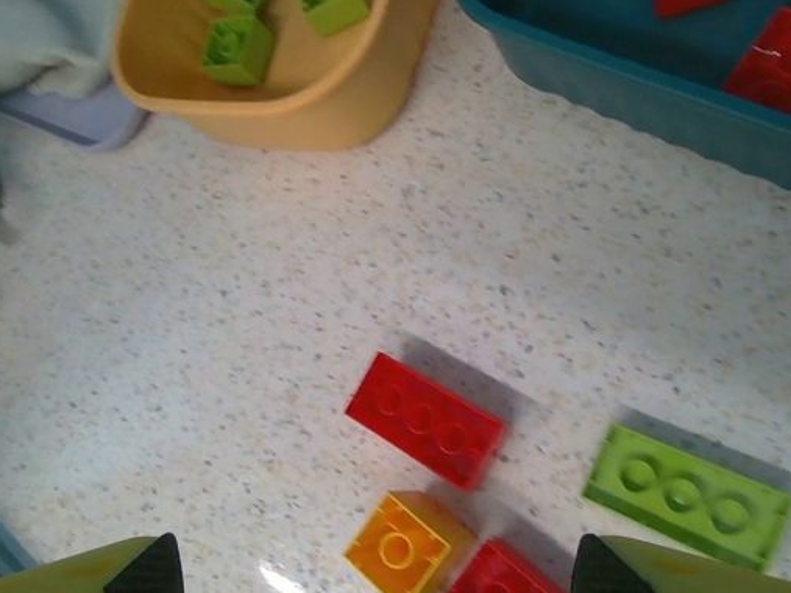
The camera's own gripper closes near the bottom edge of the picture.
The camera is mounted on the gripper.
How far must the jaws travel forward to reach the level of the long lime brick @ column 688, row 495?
0.10 m.

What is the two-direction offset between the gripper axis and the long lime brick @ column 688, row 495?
0.11 m to the right, 0.08 m down.

